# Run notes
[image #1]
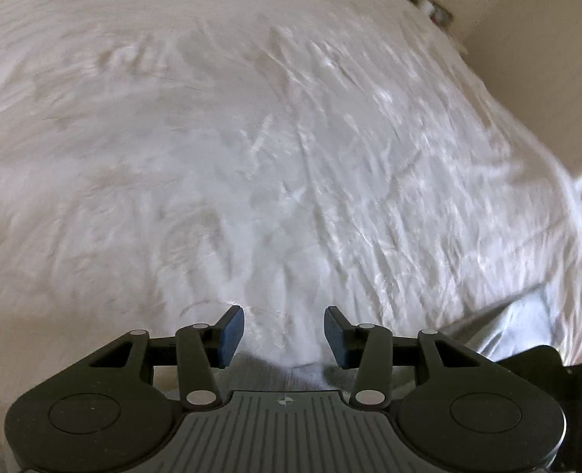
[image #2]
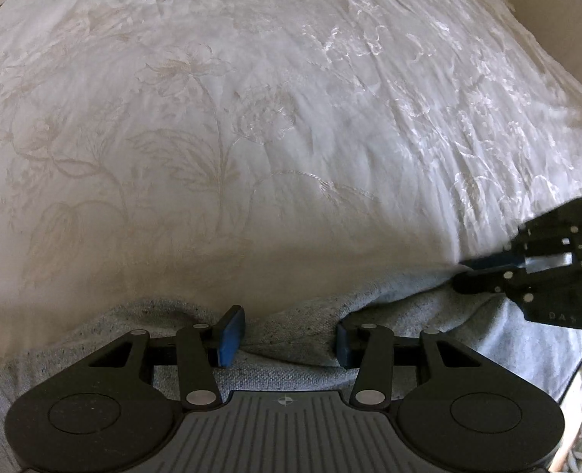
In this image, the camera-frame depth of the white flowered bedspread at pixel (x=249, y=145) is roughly 18.4 centimeters.
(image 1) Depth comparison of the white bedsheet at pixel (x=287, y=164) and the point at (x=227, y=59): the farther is the point at (x=227, y=59).
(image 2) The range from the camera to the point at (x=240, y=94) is 19.6 centimeters.
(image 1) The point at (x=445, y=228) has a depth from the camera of 32.9 centimeters.
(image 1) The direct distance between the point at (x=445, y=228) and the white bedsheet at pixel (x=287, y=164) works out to 21.8 centimeters.
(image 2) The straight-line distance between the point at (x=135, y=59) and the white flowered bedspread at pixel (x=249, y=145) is 15.0 centimeters.
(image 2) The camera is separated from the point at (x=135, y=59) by 19.2 centimeters.
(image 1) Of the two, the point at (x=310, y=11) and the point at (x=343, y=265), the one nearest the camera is the point at (x=343, y=265).
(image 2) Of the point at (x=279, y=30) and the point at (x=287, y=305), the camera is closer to the point at (x=287, y=305).
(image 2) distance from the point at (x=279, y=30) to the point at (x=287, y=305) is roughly 25.7 centimeters
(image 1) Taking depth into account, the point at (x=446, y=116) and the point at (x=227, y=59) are 43.1 centimeters apart.
